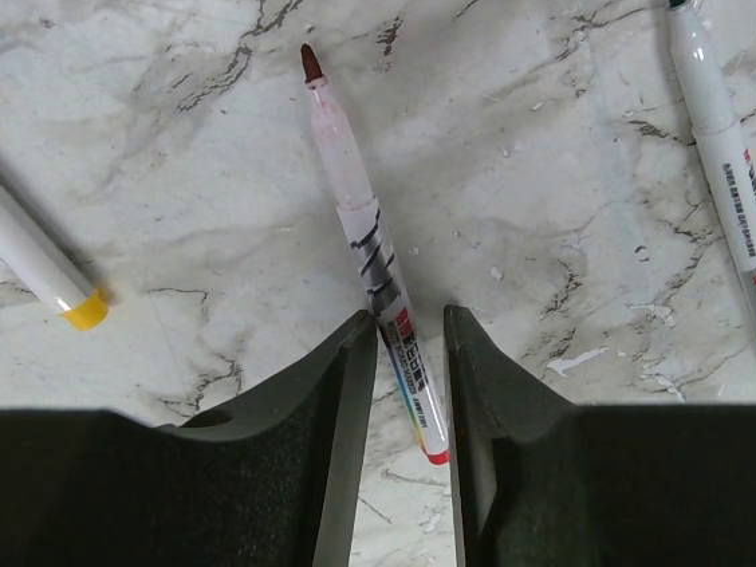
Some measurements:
If the gripper's lateral error is its position minus the green-tipped pen seen at column 729, row 180's, with leftward positive in the camera view, is that error negative or positive?
A: negative
B: positive
B

Assuming the lens faces north, is the green-tipped pen seen at column 729, row 180 west or east of the red-tipped pen seen at column 351, row 212?
A: east
B: west
A

